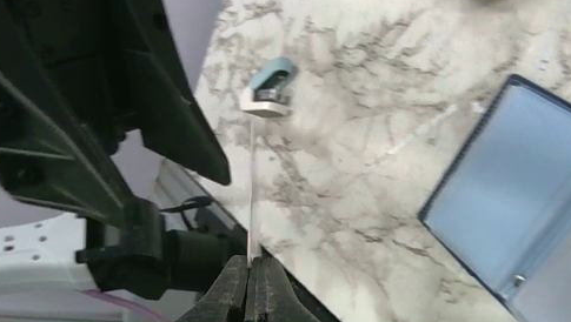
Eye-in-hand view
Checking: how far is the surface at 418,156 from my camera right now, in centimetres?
I'd estimate 34.7 cm.
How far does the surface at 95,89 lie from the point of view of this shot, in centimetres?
Approximately 24.3 cm.
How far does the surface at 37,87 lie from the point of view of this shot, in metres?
Around 0.191 m.
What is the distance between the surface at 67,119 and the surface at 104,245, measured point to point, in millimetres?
About 288 mm apart.
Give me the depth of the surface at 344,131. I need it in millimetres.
About 423 mm from the camera.
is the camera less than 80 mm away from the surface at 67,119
No.
